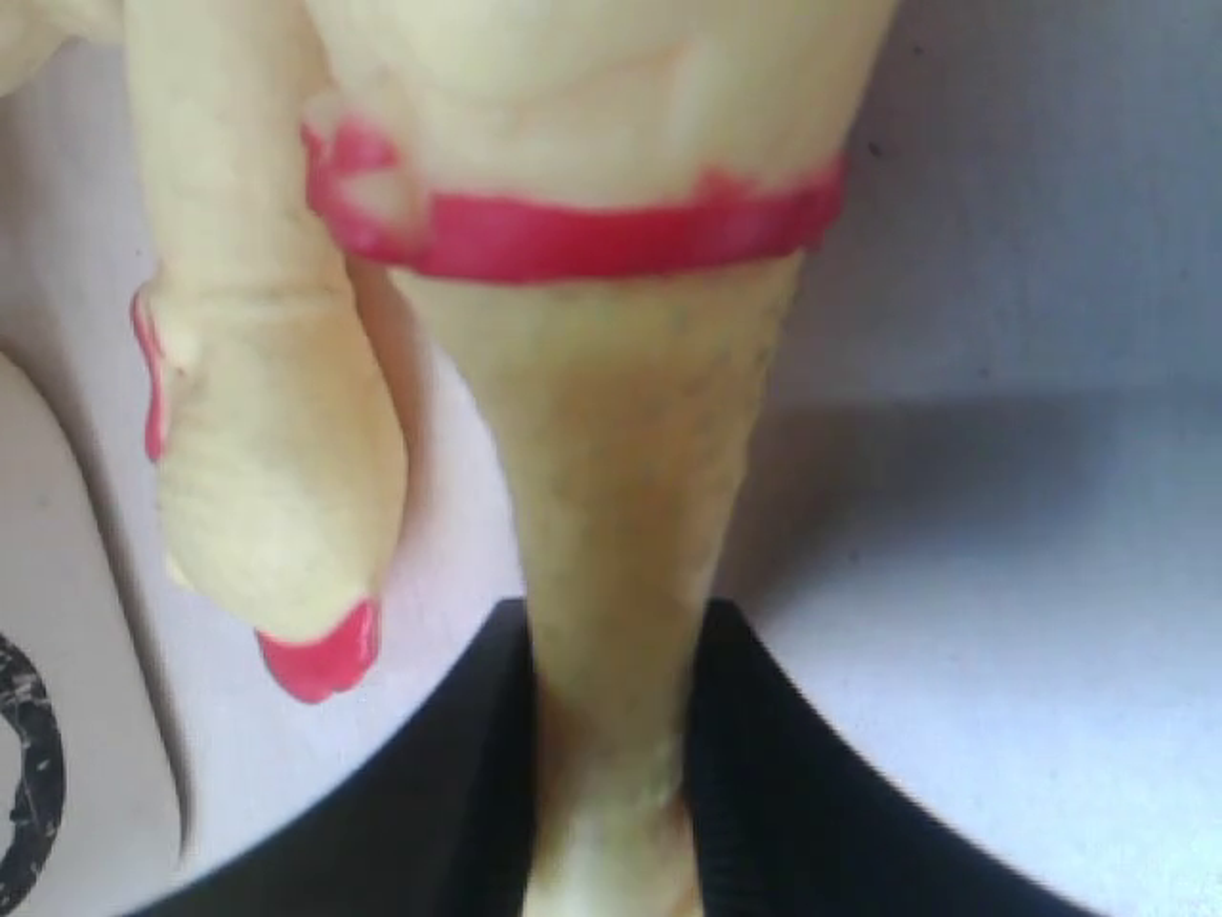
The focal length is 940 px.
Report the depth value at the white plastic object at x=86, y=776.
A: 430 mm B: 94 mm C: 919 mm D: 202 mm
D: 202 mm
